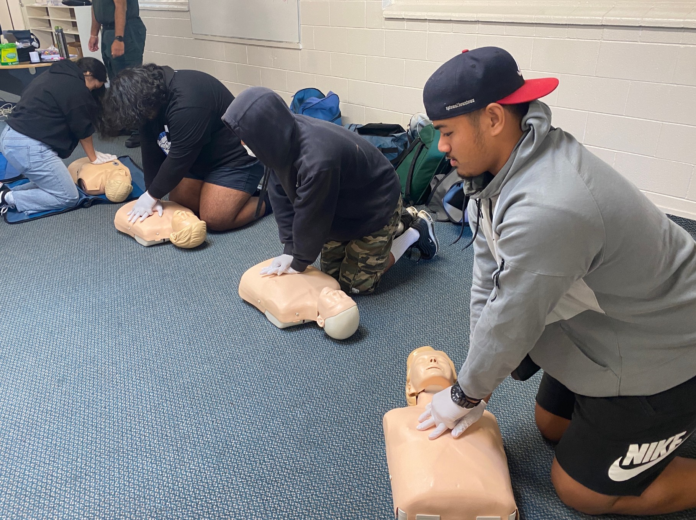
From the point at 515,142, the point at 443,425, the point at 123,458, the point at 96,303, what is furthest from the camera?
the point at 96,303

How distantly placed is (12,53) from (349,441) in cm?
488

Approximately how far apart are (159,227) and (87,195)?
0.87 meters

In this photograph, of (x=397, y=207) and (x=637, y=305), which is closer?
(x=637, y=305)

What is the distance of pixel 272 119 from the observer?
1771mm

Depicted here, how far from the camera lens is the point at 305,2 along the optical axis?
3561 millimetres

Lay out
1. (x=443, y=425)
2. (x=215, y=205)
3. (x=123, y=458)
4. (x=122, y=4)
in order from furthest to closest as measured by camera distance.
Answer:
1. (x=122, y=4)
2. (x=215, y=205)
3. (x=123, y=458)
4. (x=443, y=425)

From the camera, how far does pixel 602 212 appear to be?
92 cm

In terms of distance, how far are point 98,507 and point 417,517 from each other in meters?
0.82

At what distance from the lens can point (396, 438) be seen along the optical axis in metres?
1.29

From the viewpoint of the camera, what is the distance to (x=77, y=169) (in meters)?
3.25

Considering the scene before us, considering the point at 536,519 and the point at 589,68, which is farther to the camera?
the point at 589,68

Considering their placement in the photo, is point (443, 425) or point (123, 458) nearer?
point (443, 425)

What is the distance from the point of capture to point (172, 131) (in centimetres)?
249

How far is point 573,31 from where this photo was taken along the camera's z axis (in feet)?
8.31

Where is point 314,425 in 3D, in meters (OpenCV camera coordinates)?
(-0.10, 0.50, 1.58)

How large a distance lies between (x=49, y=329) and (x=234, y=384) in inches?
33.2

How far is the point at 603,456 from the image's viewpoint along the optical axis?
1.16 meters

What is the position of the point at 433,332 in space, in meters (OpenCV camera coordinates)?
(0.33, 0.28, 1.97)

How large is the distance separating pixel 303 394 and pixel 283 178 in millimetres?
773

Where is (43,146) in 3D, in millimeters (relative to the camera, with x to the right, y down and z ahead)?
(-1715, -639, 2920)

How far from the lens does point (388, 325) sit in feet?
6.66

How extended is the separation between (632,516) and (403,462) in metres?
0.60
